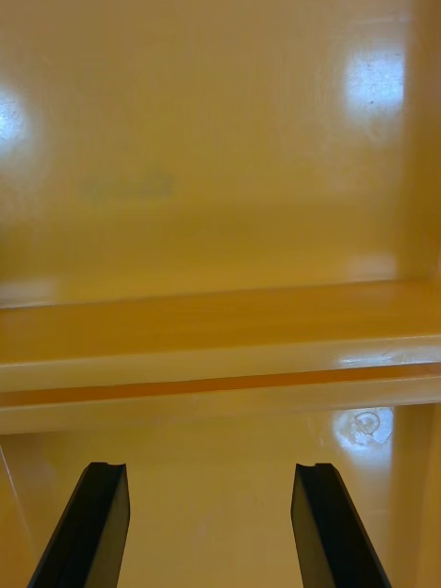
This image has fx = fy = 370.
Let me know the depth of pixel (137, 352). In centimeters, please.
16.8 centimeters
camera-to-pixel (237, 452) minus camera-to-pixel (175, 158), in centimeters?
6.1 centimeters
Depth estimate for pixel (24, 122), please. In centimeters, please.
19.1 centimeters
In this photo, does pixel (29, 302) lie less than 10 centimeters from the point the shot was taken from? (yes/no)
No
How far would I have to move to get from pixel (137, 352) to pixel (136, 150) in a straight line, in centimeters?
10.8 centimeters
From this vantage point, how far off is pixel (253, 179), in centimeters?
20.4 centimeters
